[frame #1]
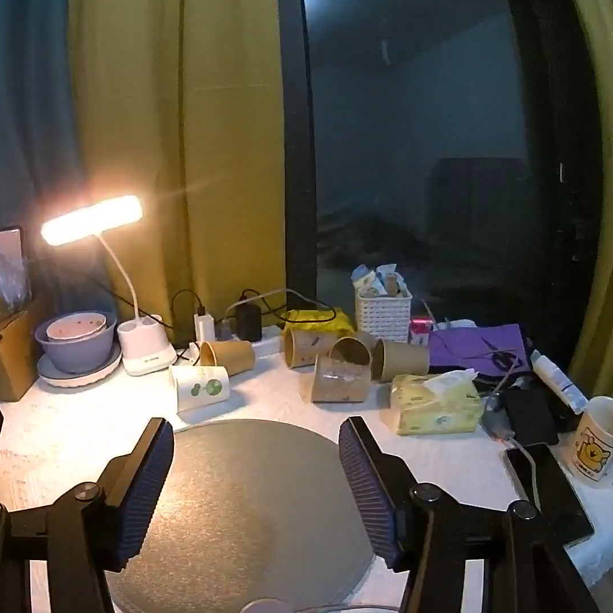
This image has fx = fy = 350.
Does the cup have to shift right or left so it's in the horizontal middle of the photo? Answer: right
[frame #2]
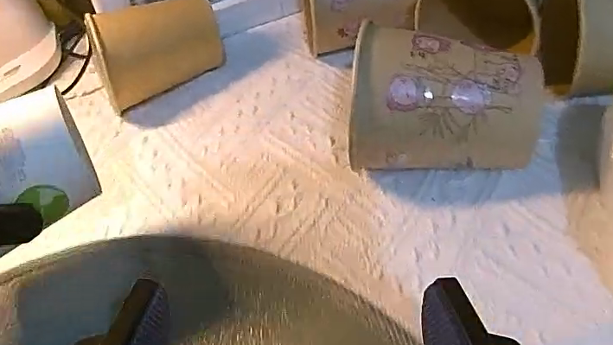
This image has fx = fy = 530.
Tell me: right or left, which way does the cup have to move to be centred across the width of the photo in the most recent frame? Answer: left
